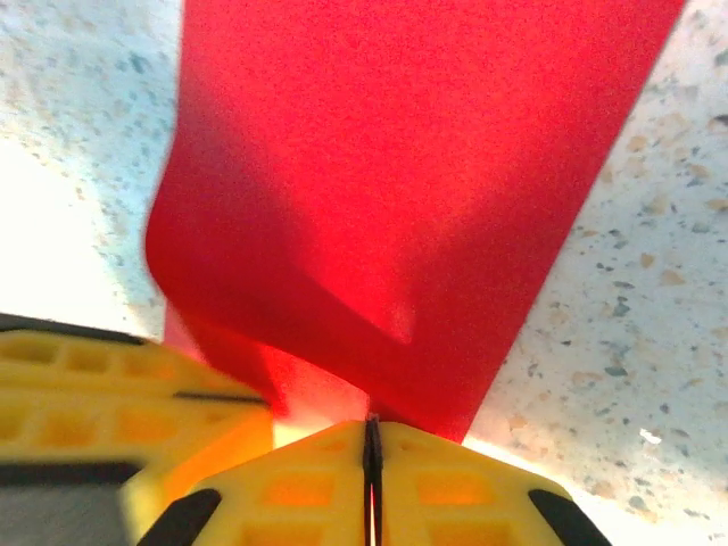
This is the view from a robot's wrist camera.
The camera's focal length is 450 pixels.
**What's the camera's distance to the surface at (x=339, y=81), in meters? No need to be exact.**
0.09 m

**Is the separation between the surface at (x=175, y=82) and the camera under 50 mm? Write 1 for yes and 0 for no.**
0

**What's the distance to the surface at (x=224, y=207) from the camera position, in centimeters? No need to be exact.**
11 cm

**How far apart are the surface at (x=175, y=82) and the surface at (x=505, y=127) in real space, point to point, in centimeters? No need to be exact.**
8 cm

